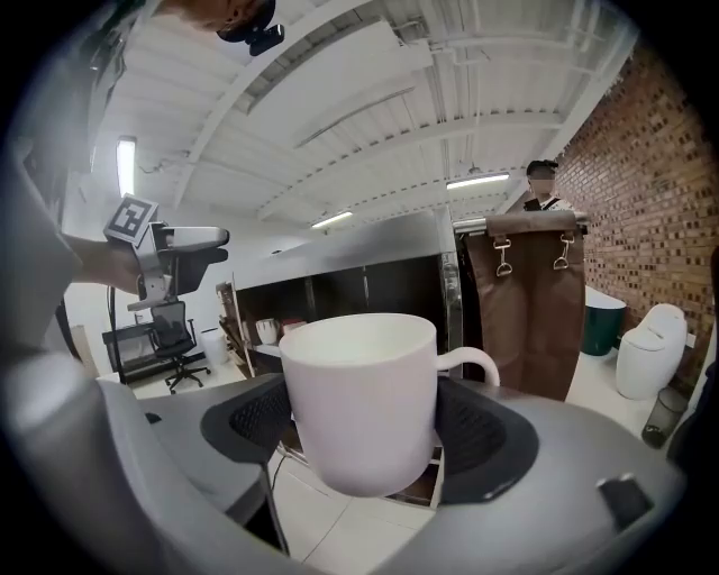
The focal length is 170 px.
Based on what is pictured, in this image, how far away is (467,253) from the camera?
0.817ft

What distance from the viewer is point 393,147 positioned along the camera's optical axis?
79.59 inches

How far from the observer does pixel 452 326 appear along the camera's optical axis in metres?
0.259

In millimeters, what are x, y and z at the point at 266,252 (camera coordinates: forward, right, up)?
(3922, -2443, 950)

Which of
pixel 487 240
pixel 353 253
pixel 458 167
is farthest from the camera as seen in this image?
pixel 458 167

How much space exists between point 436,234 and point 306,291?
83.9 cm

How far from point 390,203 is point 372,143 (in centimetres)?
215.3

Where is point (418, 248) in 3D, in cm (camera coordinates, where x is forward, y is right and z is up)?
(26.5, 9.1, 6.6)

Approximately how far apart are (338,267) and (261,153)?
109.36 inches

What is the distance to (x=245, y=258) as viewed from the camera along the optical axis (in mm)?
3417

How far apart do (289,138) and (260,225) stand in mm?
2917

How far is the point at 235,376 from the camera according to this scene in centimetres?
175.9

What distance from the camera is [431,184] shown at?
3526 mm

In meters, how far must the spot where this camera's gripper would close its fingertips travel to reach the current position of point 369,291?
0.678

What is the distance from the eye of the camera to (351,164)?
7.718 ft

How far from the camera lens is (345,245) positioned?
12.67 inches

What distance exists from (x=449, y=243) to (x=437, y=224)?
0.036m

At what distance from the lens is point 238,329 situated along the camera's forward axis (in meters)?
0.627

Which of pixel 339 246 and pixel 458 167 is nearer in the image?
pixel 339 246

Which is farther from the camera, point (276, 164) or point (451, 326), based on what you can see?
point (276, 164)

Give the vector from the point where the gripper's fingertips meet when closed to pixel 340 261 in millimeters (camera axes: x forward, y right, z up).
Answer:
(225, -37, 109)

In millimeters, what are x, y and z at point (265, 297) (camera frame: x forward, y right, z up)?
(729, -455, -36)

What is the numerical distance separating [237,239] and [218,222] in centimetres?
56.1

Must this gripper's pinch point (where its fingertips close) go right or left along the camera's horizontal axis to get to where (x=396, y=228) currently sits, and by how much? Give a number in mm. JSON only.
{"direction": "right", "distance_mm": 63}

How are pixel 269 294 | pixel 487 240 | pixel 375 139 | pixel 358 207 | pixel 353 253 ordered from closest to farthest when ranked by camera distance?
pixel 487 240 < pixel 353 253 < pixel 269 294 < pixel 375 139 < pixel 358 207

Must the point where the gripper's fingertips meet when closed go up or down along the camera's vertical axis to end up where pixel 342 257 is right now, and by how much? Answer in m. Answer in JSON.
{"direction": "up", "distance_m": 0.116}
